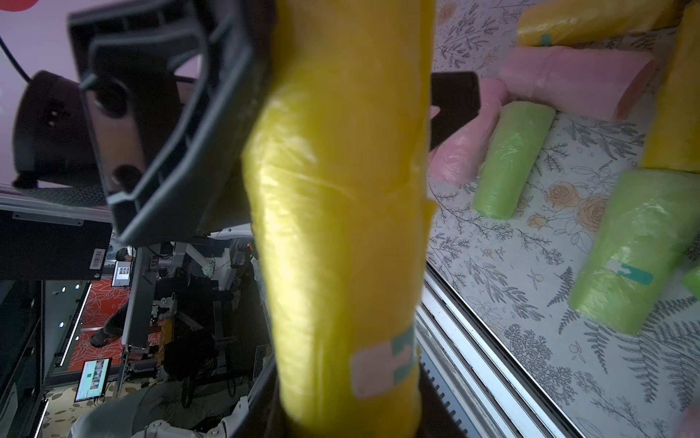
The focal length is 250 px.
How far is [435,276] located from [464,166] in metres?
0.171

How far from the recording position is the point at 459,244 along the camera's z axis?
38.5cm

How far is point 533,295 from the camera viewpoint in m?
0.302

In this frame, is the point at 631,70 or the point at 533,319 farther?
the point at 533,319

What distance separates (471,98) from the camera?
114 mm

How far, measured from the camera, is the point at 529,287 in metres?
0.308

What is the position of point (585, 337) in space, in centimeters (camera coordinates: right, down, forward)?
(25.9, 12.3, 26.4)

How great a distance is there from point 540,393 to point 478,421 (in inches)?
3.56

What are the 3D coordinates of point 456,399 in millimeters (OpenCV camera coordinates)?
(159, 246, 351)

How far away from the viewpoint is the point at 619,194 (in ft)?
0.770

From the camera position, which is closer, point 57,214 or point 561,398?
point 561,398

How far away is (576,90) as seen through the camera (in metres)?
0.267

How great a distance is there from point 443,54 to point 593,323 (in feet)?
1.483

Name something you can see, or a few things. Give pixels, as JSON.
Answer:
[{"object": "yellow roll", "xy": [341, 190]}]

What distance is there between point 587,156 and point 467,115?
0.278 metres

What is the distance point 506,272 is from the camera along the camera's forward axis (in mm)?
329

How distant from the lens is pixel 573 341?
0.886 ft

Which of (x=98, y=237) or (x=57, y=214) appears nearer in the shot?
(x=57, y=214)
